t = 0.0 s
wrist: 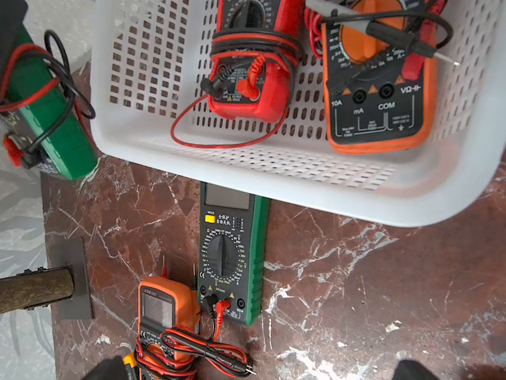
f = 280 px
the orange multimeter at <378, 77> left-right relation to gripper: Right.
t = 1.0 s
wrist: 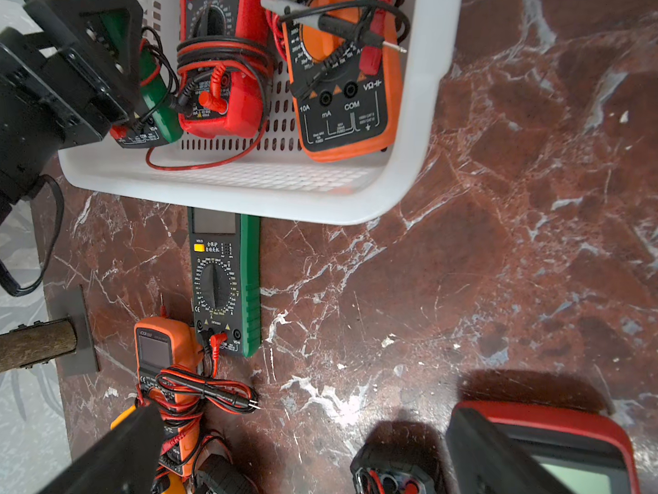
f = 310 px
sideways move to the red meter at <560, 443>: Right: 15 centimeters.
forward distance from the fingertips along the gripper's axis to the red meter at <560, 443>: 5 centimeters.
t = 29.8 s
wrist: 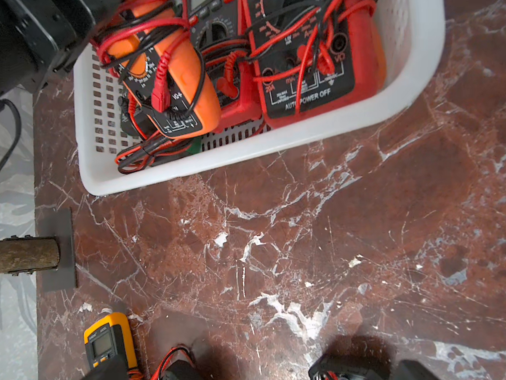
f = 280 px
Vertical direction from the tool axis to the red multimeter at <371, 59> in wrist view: Up.
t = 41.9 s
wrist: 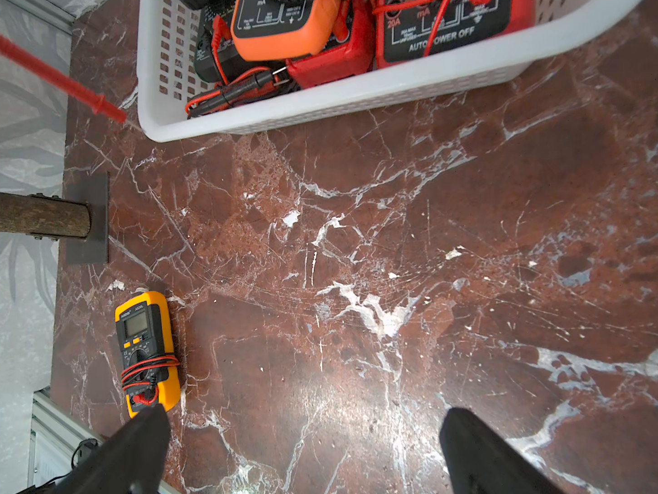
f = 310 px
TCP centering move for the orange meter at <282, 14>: Left: 1 centimeter and up: 12 centimeters.
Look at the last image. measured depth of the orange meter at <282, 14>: 20 centimeters.
